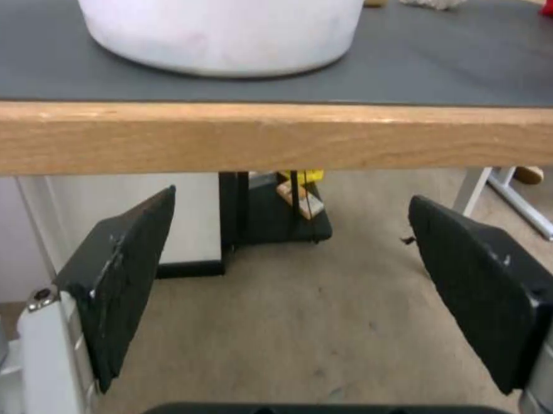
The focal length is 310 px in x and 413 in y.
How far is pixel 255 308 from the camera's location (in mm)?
1000

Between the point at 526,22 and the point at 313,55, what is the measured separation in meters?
0.348

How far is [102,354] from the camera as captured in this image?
7.7 centimetres

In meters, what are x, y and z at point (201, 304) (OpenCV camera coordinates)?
(-0.245, 0.238, 0.994)

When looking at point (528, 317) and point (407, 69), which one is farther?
point (407, 69)

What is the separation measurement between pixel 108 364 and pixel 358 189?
149.6 cm

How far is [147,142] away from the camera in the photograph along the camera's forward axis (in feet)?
0.452

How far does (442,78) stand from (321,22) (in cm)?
9.0

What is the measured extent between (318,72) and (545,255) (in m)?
1.648

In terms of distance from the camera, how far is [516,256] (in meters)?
0.086

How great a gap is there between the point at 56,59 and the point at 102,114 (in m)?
0.064

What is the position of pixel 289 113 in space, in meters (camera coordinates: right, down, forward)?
(0.006, -0.033, 0.146)

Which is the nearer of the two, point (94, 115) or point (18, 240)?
point (94, 115)

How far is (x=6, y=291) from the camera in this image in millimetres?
930

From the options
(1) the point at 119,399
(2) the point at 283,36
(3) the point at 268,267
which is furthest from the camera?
(3) the point at 268,267

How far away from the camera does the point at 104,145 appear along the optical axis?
135mm

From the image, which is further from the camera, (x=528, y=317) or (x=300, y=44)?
(x=300, y=44)

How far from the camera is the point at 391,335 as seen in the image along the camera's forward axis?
3.195 feet

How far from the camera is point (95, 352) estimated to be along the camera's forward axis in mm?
75

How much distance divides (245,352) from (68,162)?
826 mm

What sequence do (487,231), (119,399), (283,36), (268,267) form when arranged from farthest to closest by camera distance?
(268,267), (119,399), (283,36), (487,231)

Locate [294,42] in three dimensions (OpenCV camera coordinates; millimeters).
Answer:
(9, -64, 159)

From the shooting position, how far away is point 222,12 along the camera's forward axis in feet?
0.458
